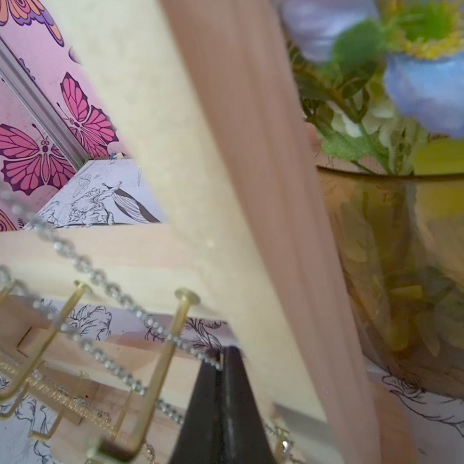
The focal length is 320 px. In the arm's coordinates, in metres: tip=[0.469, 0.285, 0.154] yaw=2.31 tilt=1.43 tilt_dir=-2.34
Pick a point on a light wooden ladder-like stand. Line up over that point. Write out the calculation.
Light wooden ladder-like stand: pixel (148, 4)
Where the gripper would land: (222, 367)
Offset right in the picture: about 0.029 m, ignoring height (the point only appears left of the landing spot because of the viewpoint)
Offset up in the picture: about -0.013 m, ignoring height (the point only appears above the landing spot because of the viewpoint)
Picture right, in the arm's axes = (cos(yaw), sin(yaw)) = (cos(2.31), sin(2.31)) = (-0.674, 0.739)
Picture up, in the arm's axes = (-sin(yaw), cos(yaw)) = (-0.739, -0.674)
Move = offset right * picture right + offset up * picture up = 0.029 * (-0.674, 0.739) + (-0.013) * (-0.739, -0.674) = (-0.010, 0.030) m
New position = tip + move = (0.469, 0.285) + (-0.010, 0.030) = (0.459, 0.315) m
Distance to move = sqrt((-0.010)^2 + 0.030^2) = 0.032 m
Lined up before the move (within 0.02 m)? 0.032 >= 0.02, so no
